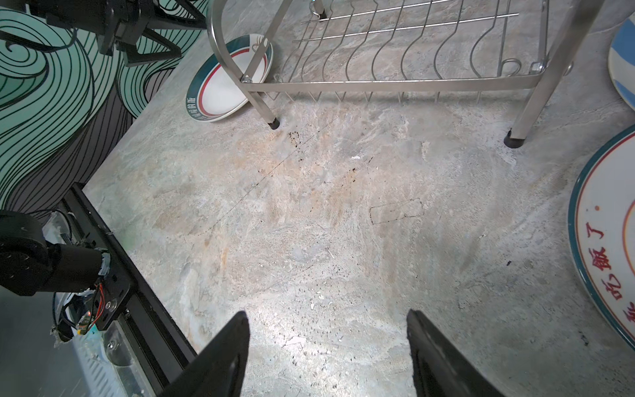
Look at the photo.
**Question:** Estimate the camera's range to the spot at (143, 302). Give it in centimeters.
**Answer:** 32.0 centimeters

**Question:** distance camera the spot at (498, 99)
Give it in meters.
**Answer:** 0.245 meters

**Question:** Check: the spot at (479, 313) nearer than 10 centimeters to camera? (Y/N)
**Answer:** N

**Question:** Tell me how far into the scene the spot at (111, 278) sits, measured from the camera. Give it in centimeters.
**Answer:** 34.5 centimeters

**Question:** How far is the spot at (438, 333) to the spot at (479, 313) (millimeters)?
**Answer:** 146 millimeters

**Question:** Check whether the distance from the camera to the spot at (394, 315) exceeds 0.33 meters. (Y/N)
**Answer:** N

